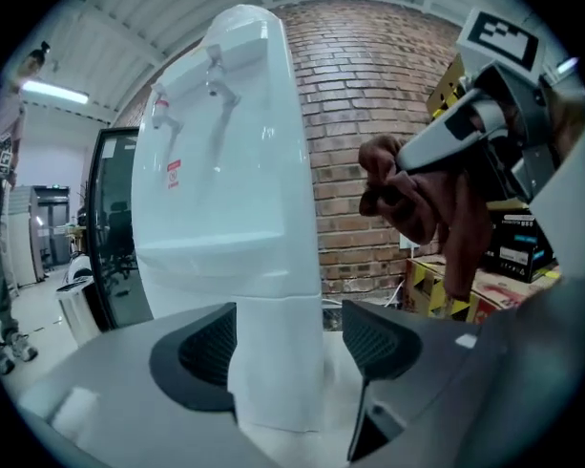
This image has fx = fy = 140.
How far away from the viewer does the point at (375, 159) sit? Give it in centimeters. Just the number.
11.8
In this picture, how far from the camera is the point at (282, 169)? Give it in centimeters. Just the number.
12.1
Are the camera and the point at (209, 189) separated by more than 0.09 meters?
yes
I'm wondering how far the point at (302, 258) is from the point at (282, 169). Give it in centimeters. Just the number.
8.1
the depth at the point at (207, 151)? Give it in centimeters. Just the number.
16.2
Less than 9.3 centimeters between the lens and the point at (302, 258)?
no
